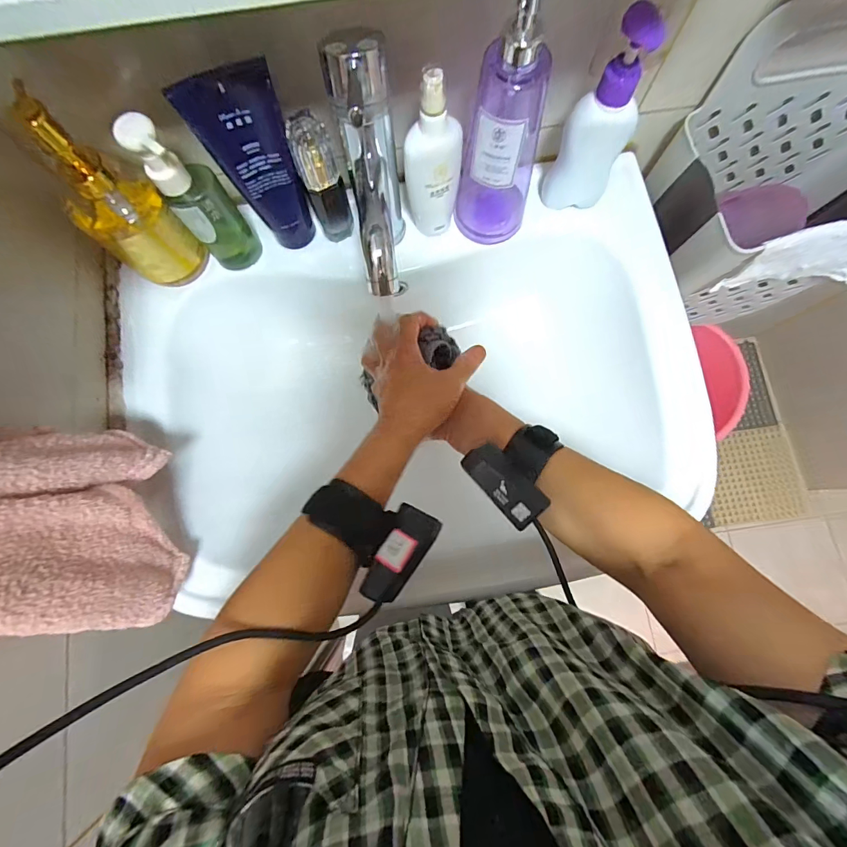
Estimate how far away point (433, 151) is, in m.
0.353
